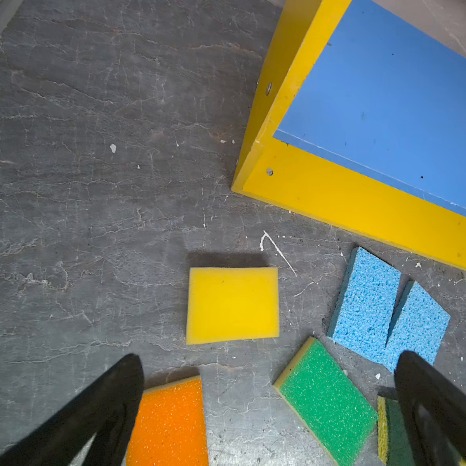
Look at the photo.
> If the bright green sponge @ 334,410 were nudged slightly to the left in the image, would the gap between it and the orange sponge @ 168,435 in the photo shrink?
Yes
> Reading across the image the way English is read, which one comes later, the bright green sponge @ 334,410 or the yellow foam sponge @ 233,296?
The bright green sponge
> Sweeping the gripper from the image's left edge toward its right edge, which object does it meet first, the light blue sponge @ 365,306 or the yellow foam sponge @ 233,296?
The yellow foam sponge
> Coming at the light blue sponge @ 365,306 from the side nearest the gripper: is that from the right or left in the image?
Left
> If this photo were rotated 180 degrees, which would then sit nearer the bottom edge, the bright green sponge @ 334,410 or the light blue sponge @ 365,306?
The light blue sponge
